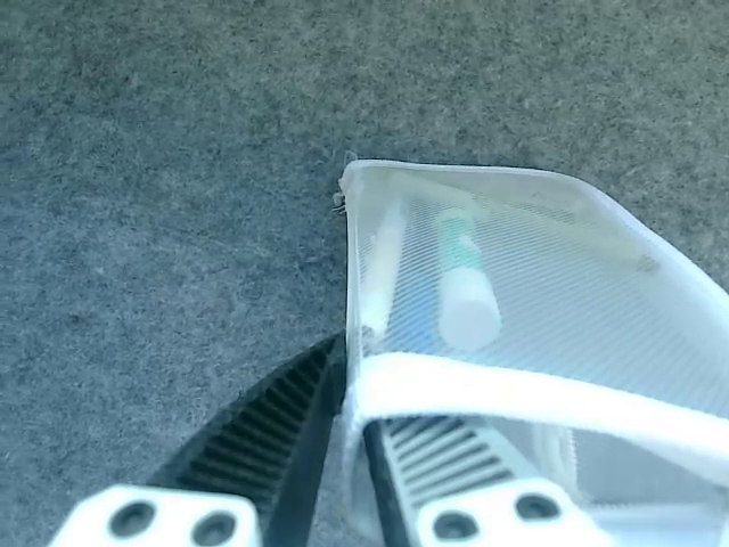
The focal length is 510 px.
Operator: the depth at the surface at (91, 325) in cm? Number only.
Robot: 25.8
Operator: the depth at the surface at (96, 127) in cm? Number only.
Robot: 26.3
Operator: the depth at the surface at (238, 164) in cm? Number only.
Robot: 26.6
Operator: the depth at the surface at (335, 112) in cm? Number only.
Robot: 27.0
